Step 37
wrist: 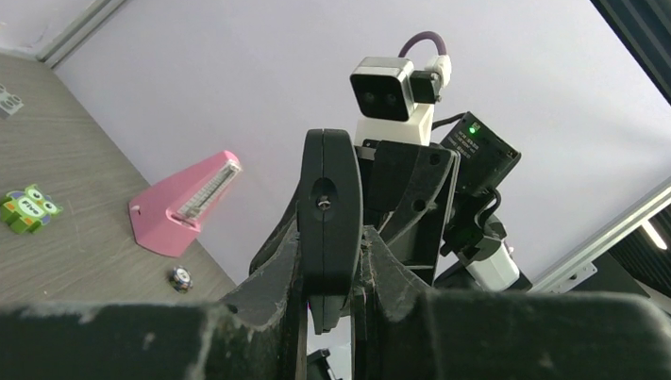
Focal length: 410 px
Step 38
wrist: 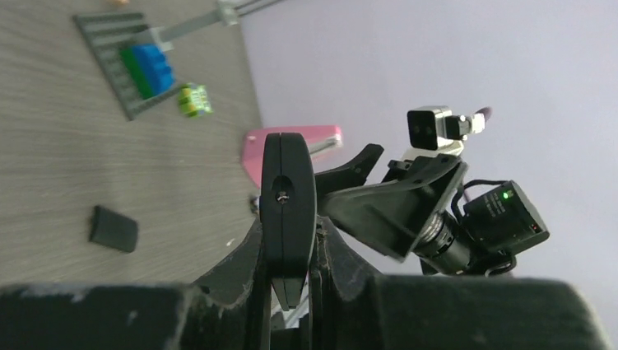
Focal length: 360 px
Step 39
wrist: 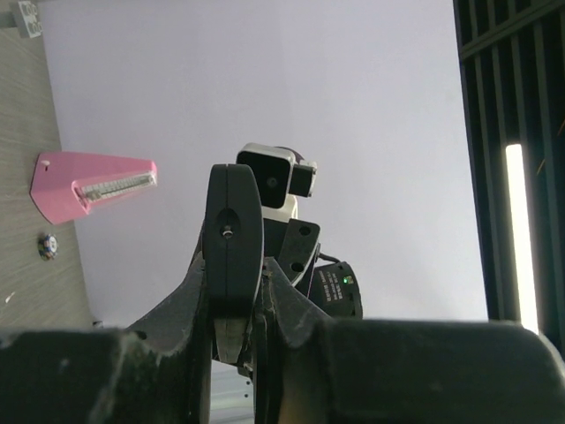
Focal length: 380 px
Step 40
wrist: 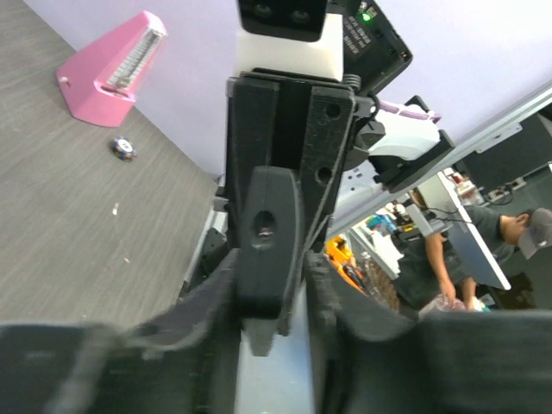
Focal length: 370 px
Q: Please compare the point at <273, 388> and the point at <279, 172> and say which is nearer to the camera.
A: The point at <279, 172>
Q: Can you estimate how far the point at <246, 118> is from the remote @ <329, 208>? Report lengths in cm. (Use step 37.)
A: Approx. 79.3 cm
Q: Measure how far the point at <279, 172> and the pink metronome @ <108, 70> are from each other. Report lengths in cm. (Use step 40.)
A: Approx. 61.3 cm
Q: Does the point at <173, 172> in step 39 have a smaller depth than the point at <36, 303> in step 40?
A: No
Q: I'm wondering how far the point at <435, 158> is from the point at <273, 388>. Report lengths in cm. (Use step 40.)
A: Approx. 46.2 cm
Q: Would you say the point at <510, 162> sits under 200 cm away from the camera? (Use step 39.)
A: No
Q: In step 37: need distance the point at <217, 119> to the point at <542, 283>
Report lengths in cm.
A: Approx. 78.0 cm
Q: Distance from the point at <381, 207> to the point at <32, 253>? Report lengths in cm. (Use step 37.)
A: Approx. 44.9 cm
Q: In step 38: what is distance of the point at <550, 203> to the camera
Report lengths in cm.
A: Approx. 76.7 cm
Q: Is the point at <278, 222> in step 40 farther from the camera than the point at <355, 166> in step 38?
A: No
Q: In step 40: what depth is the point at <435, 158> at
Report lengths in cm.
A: Approx. 50.6 cm
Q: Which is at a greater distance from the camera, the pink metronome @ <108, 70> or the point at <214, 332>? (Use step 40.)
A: The pink metronome @ <108, 70>
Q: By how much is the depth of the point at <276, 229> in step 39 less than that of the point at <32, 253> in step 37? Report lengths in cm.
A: 22.1 cm
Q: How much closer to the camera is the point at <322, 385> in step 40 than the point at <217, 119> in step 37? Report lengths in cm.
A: 76.3 cm
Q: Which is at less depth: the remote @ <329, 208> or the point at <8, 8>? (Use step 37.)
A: The remote @ <329, 208>
